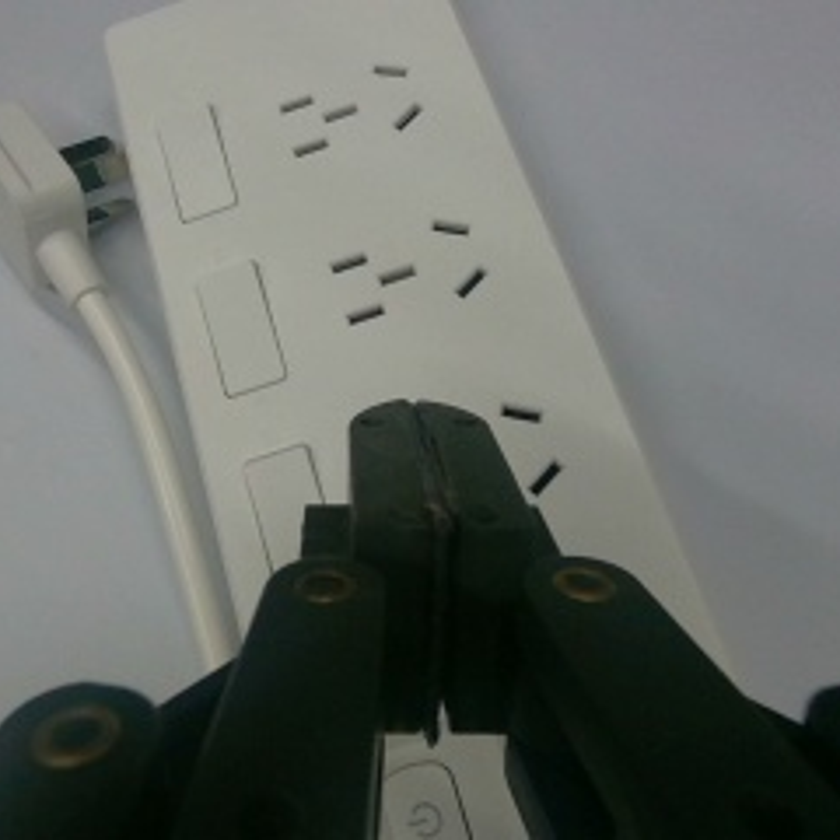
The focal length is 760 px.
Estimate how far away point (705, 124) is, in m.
0.188
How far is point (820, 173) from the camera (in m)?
0.179
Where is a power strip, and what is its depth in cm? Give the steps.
Location: (365, 274)
Edge pixels: (186, 396), (576, 298)
Span in pixels = sqrt((576 - 186)**2 + (396 - 298)**2) = 402 px
True span ~ 8.4 cm
Depth = focal length * true span / span in pixels = 760 * 8.4 / 402 = 15.9 cm
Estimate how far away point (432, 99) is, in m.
0.173
